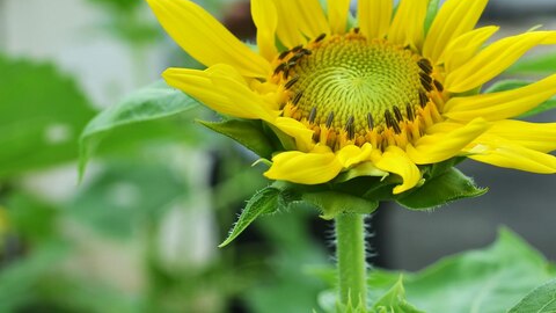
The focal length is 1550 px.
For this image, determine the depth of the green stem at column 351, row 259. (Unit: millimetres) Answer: 484 millimetres
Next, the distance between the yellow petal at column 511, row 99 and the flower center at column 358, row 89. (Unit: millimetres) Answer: 54 millimetres
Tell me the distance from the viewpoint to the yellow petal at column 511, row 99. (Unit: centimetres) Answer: 47.3 centimetres
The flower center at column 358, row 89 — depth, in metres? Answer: 0.500 metres
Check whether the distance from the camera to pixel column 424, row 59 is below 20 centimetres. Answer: no
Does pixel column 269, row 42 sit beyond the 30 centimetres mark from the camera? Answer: yes
